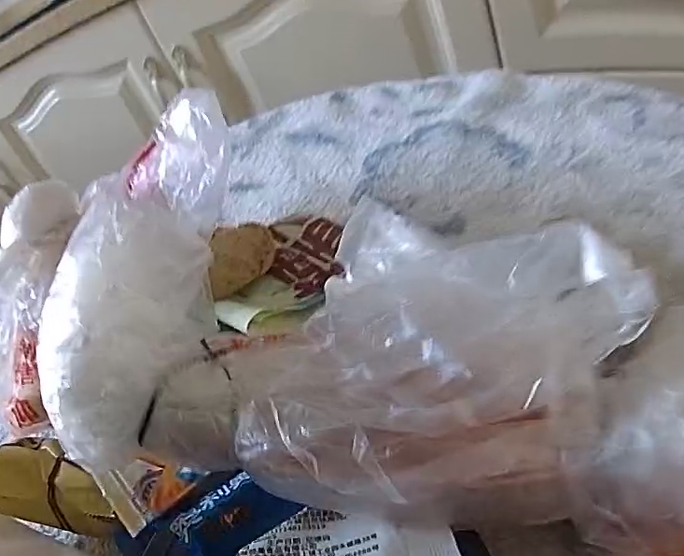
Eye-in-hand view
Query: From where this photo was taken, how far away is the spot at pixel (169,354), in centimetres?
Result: 11.6 cm
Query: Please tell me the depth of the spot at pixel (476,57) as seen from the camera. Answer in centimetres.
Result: 62.3 cm
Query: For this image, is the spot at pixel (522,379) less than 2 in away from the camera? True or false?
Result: false
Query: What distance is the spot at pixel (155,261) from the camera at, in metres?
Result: 0.122 m
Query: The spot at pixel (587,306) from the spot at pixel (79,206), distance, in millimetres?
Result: 165 mm
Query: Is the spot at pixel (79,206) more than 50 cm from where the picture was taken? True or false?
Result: false
